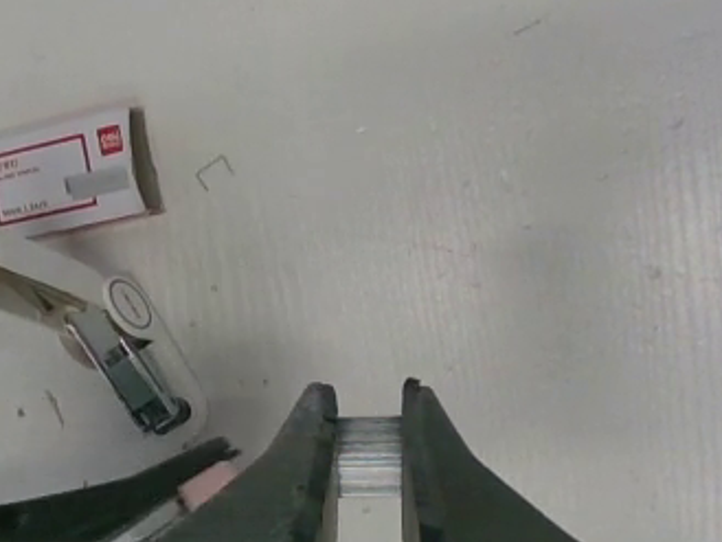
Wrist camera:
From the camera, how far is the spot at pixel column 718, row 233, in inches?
Approx. 10.7 in
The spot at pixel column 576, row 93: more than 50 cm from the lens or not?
No
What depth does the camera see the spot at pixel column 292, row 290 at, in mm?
Approx. 311 mm
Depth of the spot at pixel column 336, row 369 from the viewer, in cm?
Approx. 31.0 cm
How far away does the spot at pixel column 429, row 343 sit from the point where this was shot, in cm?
Approx. 30.0 cm
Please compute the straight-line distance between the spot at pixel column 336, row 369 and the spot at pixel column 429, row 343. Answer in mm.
Approx. 36 mm
